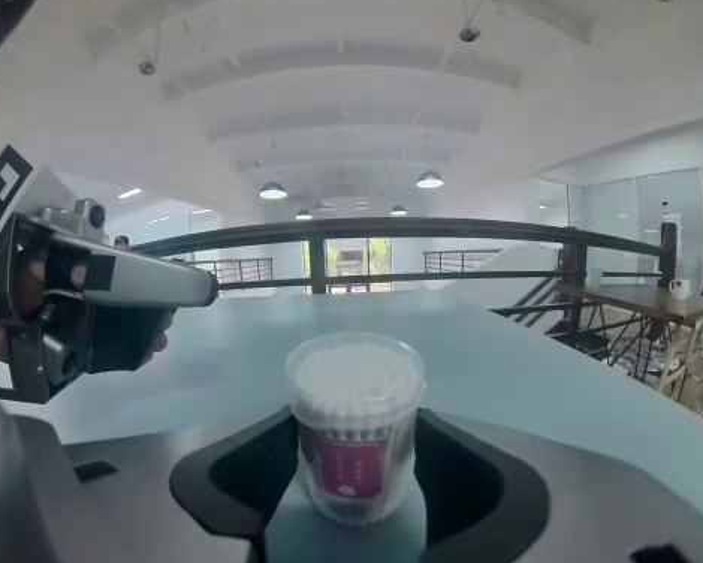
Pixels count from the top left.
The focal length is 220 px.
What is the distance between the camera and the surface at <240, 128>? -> 12.4 ft
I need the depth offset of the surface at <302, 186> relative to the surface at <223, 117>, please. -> 8.7 ft
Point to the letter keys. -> letter keys not found
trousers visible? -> no
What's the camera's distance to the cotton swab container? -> 0.2 ft
